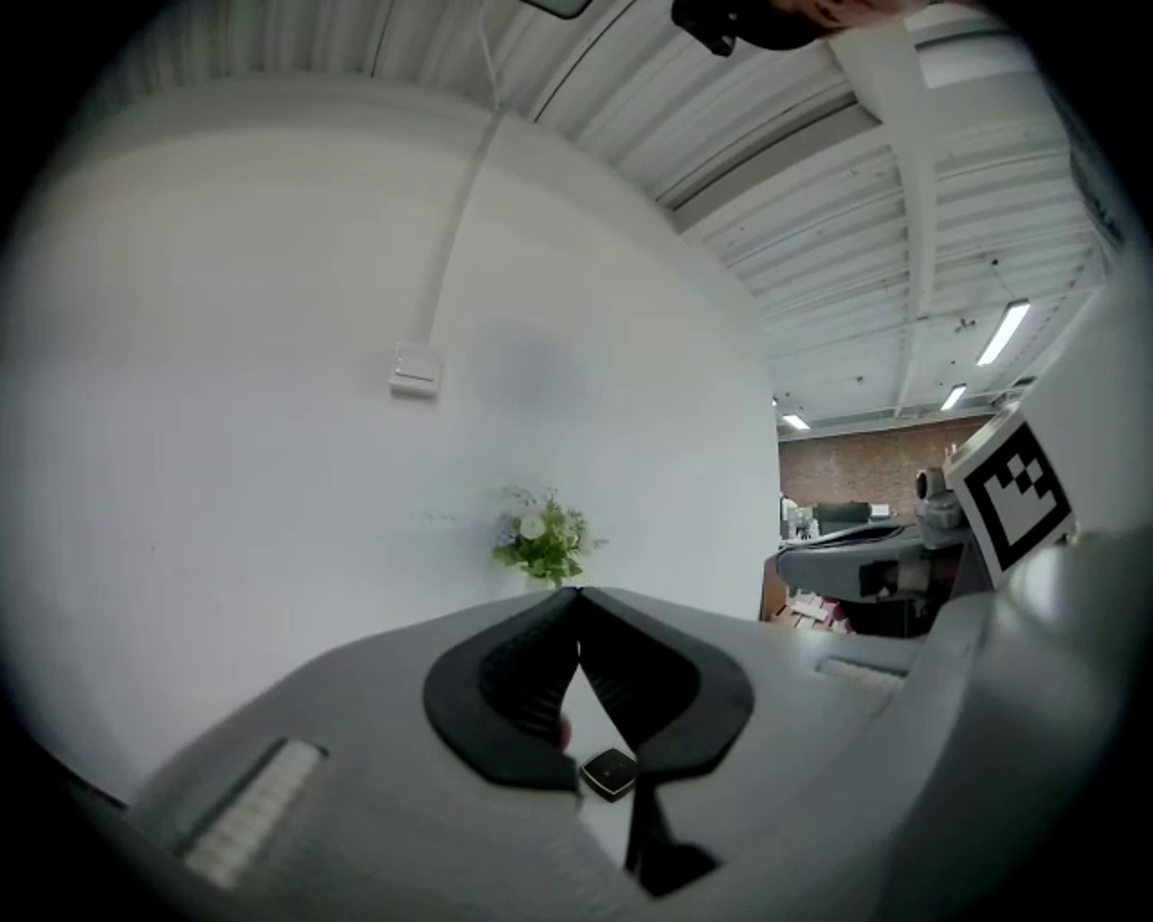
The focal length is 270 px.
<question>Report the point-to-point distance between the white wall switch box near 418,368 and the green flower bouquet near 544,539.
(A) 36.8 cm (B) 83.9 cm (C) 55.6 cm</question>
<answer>A</answer>
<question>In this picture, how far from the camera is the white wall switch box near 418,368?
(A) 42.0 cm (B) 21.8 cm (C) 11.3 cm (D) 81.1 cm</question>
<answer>A</answer>
